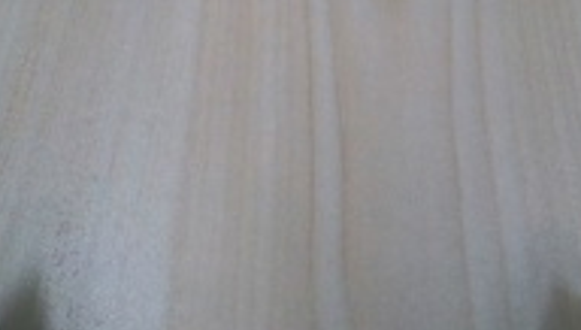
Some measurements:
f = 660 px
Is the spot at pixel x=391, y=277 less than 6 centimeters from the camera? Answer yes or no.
No.

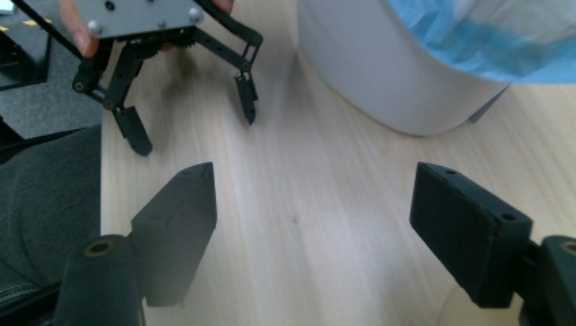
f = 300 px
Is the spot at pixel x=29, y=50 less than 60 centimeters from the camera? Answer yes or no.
No.

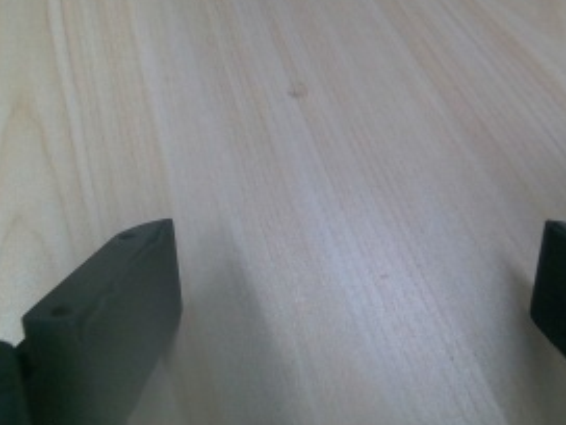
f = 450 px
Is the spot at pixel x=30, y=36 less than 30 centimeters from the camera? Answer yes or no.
Yes.

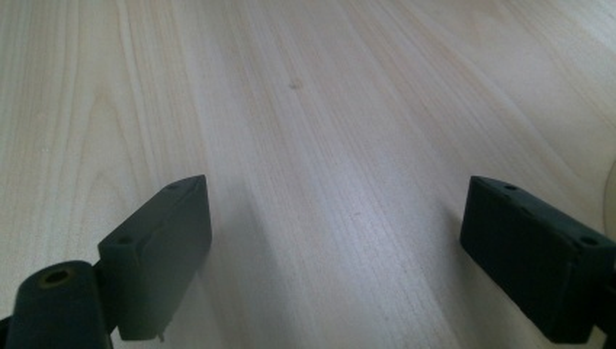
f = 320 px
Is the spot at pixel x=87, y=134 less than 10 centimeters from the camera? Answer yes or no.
No.

